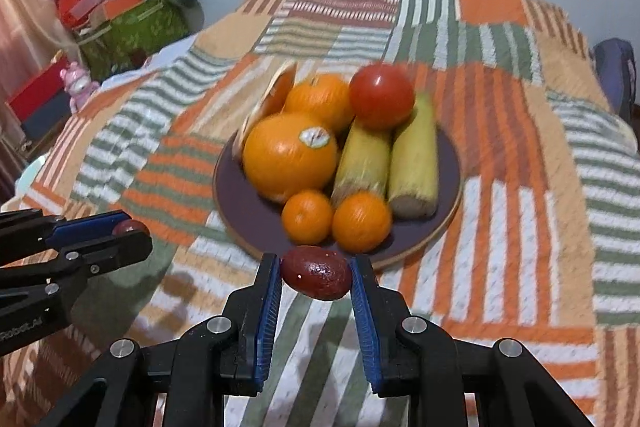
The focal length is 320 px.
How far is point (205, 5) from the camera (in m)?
1.421
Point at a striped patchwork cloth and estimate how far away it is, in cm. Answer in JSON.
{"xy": [561, 249], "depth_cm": 17.6}
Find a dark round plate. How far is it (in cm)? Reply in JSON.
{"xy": [250, 219], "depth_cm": 23.1}
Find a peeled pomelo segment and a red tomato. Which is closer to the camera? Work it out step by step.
Peeled pomelo segment: pixel (274, 97), depth ≈ 26.5 cm
Red tomato: pixel (380, 87), depth ≈ 21.0 cm
Comparison: 21.0 < 26.5
Answer: red tomato
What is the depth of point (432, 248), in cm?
19.9
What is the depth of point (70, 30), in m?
1.170
